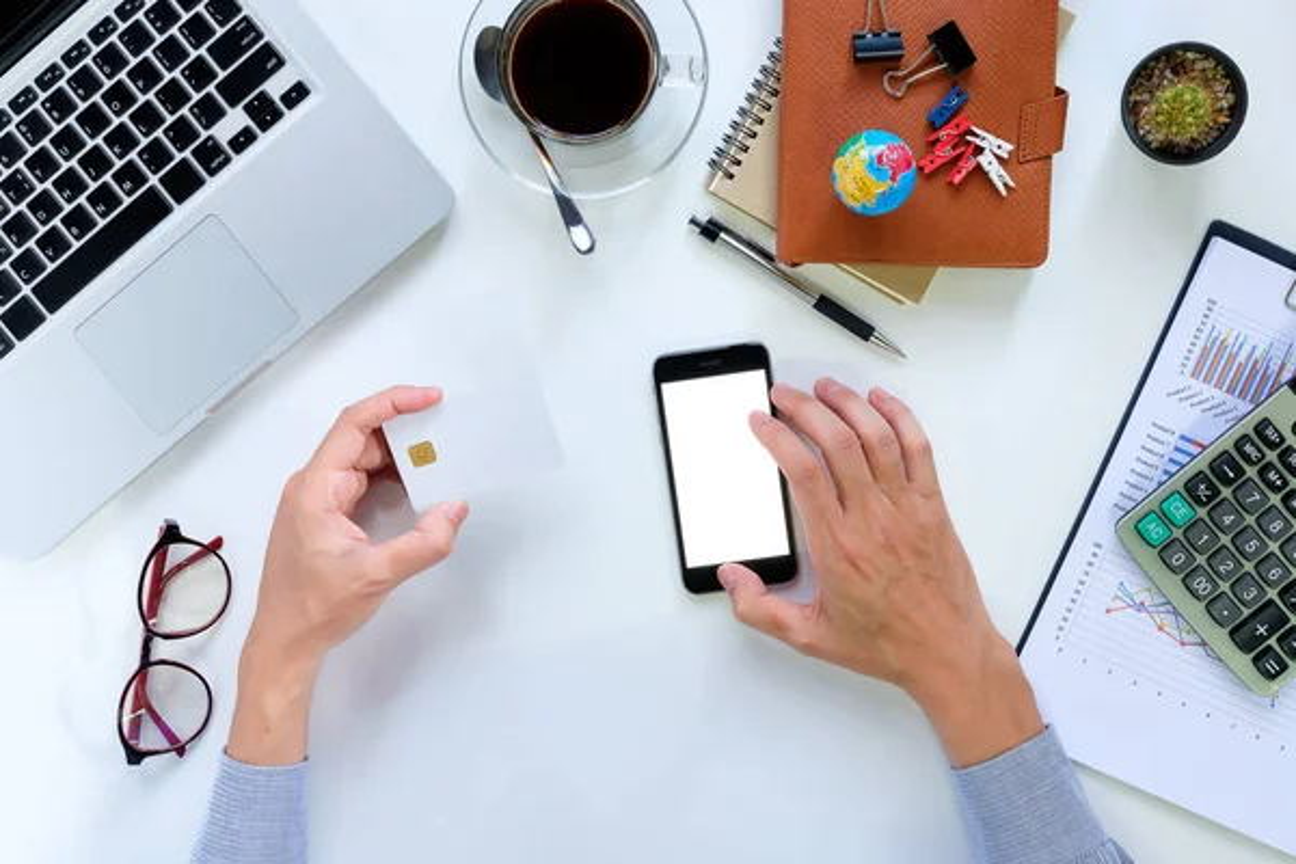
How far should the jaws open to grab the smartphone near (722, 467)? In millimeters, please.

approximately 60mm

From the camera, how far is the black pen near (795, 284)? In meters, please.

approximately 0.814m

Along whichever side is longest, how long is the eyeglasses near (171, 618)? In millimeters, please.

approximately 127mm

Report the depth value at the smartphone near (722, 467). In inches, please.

approximately 32.3in

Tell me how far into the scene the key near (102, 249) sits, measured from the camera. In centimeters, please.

approximately 75.4cm

